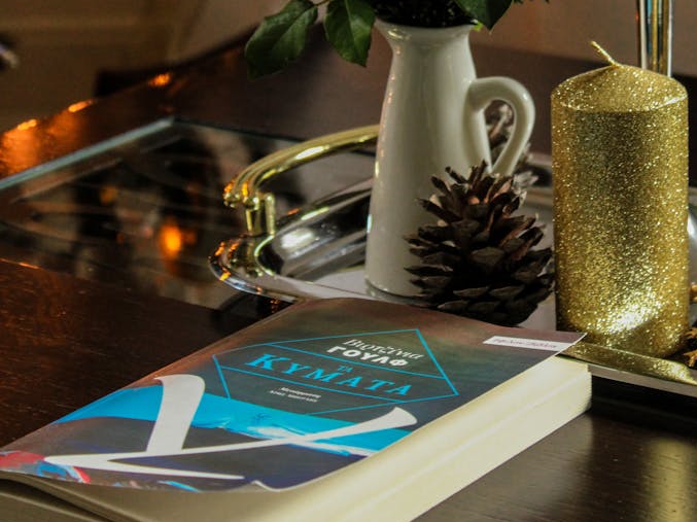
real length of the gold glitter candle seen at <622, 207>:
14.7 cm
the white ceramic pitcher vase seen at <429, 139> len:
14.6 cm
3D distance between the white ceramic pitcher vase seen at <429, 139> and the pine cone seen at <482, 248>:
8.9 cm
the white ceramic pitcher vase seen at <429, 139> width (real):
7.3 cm
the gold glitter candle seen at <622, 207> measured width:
6.3 cm
